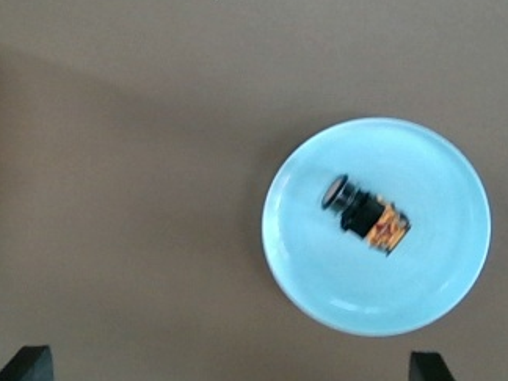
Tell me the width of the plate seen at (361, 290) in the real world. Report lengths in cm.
About 18.5 centimetres, judging by the image.
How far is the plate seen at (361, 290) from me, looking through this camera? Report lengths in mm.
That's 516 millimetres.
